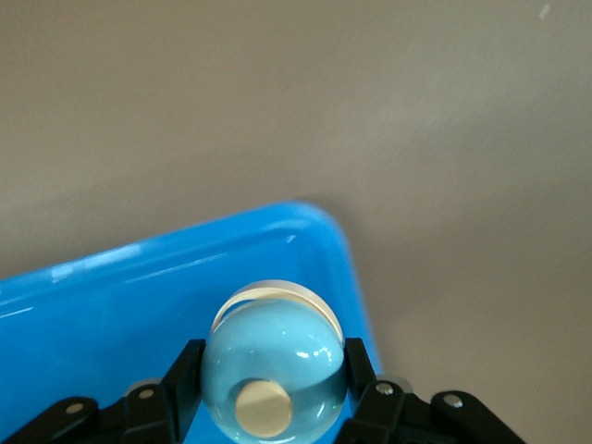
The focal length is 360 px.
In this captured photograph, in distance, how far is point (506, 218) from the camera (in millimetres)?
251

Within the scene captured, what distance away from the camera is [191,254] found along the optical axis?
0.723 feet

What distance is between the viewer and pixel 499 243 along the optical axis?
252 millimetres

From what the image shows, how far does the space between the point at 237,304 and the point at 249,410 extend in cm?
4.6

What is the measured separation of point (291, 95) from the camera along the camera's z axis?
0.239 metres

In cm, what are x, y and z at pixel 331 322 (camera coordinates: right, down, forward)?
(1.4, 4.1, 14.8)

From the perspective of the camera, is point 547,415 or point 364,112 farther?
point 547,415

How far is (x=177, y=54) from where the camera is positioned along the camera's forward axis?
235 mm

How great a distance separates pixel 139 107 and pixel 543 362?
13.31 inches

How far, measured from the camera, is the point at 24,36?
0.230m

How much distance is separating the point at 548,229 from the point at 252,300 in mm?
224

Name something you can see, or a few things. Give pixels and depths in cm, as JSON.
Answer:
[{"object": "blue bell", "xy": [274, 341], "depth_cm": 12.6}]

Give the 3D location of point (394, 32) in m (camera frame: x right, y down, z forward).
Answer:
(0.065, -0.128, 0.238)

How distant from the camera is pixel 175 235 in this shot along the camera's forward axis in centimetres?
21.0

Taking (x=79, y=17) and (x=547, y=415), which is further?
(x=547, y=415)

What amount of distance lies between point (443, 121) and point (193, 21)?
7.08 inches

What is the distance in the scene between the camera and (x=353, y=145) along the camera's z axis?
24.3cm
